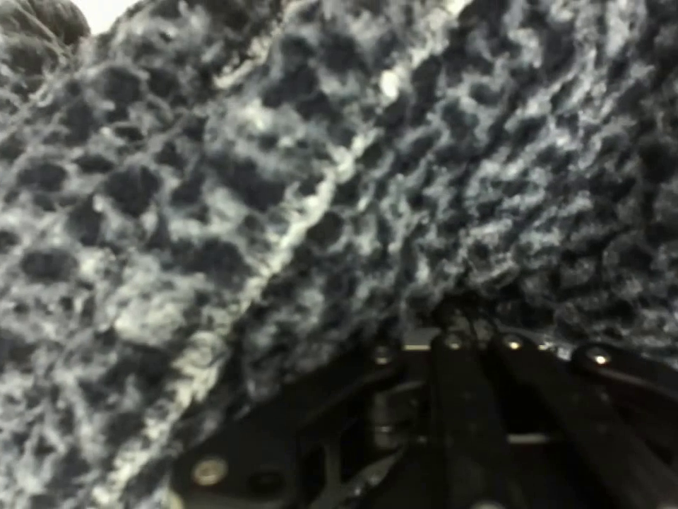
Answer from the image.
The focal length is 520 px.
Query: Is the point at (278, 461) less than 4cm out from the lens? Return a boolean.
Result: false
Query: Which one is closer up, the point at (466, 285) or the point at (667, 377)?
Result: point at (667, 377)
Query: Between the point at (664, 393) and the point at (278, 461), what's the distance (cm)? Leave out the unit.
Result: 7.9
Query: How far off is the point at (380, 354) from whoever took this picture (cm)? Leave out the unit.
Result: 11.9
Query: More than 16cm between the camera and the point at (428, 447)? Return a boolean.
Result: false
